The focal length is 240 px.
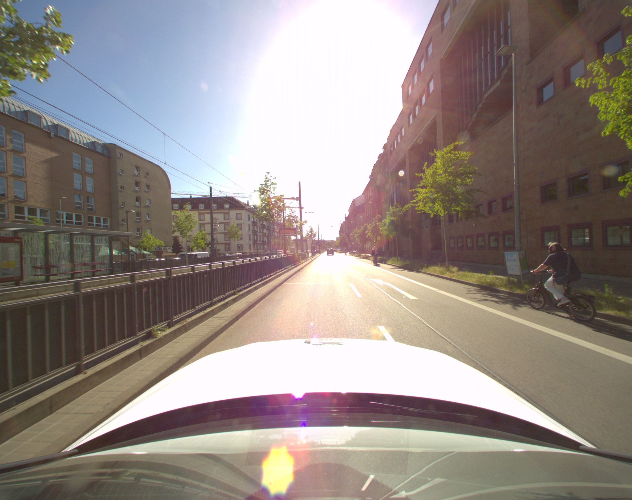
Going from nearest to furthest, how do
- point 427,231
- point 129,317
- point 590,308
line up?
point 129,317 < point 590,308 < point 427,231

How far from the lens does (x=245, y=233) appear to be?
74168 millimetres

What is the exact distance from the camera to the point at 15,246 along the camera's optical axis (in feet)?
36.5

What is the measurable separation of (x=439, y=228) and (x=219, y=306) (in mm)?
22300

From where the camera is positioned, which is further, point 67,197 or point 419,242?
point 67,197

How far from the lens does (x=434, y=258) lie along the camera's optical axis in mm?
22164

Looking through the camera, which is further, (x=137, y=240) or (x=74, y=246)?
(x=137, y=240)

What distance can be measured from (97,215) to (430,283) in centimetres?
4628

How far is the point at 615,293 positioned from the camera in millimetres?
6390

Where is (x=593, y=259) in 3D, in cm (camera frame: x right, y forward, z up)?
(1016, 881, -41)

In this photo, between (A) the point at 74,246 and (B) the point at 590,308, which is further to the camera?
(A) the point at 74,246

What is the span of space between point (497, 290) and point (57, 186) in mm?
46563

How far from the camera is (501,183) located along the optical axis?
43.6 ft

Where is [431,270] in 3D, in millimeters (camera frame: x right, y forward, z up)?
(6761, 14361, -1308)

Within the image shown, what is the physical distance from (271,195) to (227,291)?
8968 millimetres

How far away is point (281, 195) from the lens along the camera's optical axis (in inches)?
552

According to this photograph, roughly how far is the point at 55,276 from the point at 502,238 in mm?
24497

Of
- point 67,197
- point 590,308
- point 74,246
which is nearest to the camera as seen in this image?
point 590,308

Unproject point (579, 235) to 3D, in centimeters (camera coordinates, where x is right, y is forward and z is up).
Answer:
(1046, 955, 50)

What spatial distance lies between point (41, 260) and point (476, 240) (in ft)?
82.7

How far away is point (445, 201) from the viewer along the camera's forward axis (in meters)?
12.5

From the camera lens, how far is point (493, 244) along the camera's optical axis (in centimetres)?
1439

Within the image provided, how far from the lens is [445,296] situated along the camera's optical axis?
24.9 feet
